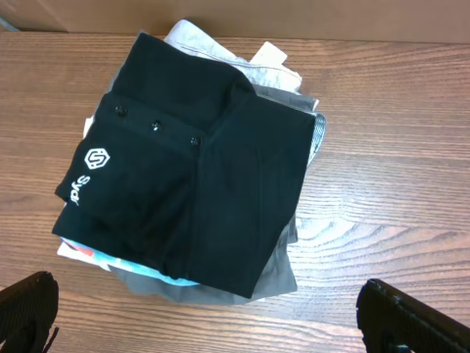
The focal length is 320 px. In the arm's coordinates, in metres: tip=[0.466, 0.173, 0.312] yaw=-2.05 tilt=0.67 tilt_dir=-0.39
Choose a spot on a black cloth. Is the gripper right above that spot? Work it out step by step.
Black cloth: at (183, 207)
Spot straight below the gripper: (222, 261)
Error right in the image ≈ -0.036 m
Error up in the image ≈ 0.047 m
Image right, in the arm's axes = (cos(yaw), sin(yaw)) = (cos(-2.05), sin(-2.05)) = (-0.461, -0.887)
Image up, in the arm's axes = (-sin(yaw), cos(yaw)) = (0.887, -0.461)
Move = error right × image right + error up × image up = -0.036 × (-0.461, -0.887) + 0.047 × (0.887, -0.461) = (0.058, 0.010) m
Goal = tip + move = (0.466, 0.173) + (0.058, 0.010) = (0.524, 0.183) m
Distance to move = √(0.058² + 0.010²) = 0.059 m
Lined up (within 0.02 m)? 0.059 ≥ 0.02, so no
